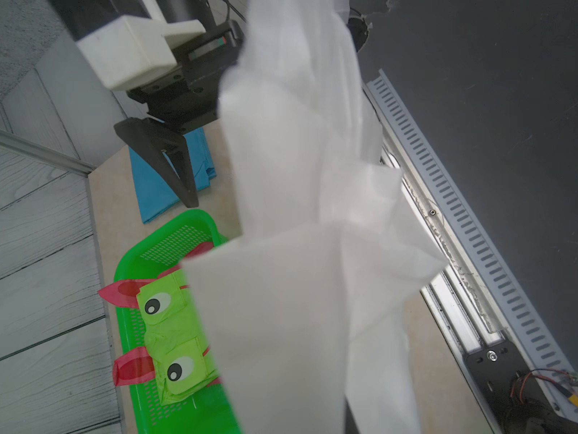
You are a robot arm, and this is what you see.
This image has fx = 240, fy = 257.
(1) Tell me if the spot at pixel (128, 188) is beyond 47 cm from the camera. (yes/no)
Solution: yes
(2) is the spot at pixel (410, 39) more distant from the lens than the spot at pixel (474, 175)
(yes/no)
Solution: yes
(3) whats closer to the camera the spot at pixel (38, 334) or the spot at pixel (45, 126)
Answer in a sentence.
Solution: The spot at pixel (38, 334) is nearer the lens.
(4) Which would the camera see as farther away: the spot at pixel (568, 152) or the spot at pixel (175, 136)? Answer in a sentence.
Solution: I'd go with the spot at pixel (568, 152).
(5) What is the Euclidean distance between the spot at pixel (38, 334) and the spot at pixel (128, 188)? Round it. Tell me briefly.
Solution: Around 36 cm, point to point.
